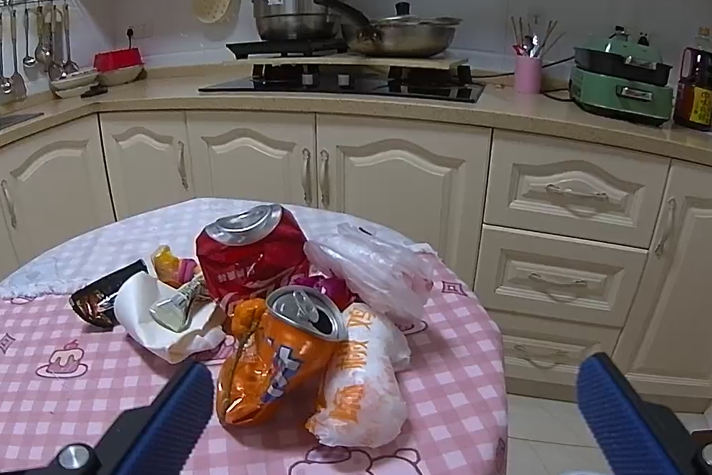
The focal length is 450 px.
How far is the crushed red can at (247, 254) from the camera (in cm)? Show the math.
Real size ≈ 9.3 cm
Edge pixels: (202, 271), (304, 235)
Apparent size = sqrt((304 - 202)^2 + (271 - 235)^2) = 108 px
Depth = focal length * real size / apparent size = 450 * 9.3 / 108 = 38.8 cm
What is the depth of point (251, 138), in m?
1.078
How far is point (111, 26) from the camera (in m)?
1.651
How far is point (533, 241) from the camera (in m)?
0.995
